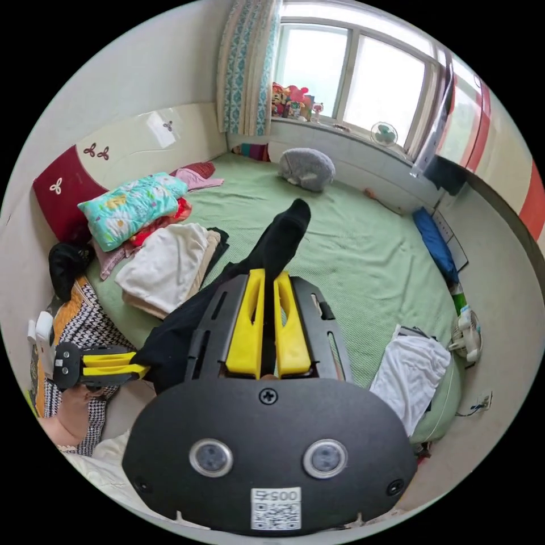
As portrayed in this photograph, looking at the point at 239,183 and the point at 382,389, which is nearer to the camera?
the point at 382,389

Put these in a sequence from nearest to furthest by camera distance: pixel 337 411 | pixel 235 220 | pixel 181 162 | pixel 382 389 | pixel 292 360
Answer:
pixel 337 411 < pixel 292 360 < pixel 382 389 < pixel 235 220 < pixel 181 162

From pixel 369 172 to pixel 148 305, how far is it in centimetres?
161.2

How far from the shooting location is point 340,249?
0.657 m

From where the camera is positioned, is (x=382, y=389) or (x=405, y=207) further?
(x=405, y=207)

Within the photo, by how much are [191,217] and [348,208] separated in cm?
92.6

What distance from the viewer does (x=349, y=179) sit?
1119mm

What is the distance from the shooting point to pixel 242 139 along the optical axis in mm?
1149

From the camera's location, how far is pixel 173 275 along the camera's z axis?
1.378 feet

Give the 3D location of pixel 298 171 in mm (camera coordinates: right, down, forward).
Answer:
(160, -673, 908)

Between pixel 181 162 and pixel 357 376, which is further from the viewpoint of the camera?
pixel 181 162

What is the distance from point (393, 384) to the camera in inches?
12.18

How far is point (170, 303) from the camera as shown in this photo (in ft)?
1.289

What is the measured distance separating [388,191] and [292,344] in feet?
5.092

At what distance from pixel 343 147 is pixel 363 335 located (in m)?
1.345

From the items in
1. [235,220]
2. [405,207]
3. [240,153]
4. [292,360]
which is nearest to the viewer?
[292,360]

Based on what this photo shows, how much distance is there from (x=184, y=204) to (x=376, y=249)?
1034 mm

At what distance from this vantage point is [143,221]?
51.6 cm

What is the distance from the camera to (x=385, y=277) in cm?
58.3

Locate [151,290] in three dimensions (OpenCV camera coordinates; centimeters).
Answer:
(-35.9, 4.7, 37.9)

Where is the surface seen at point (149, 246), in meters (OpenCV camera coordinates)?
(-0.409, -0.092, 0.415)

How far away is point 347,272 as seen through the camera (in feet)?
1.894

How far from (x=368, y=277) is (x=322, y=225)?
13.61 inches
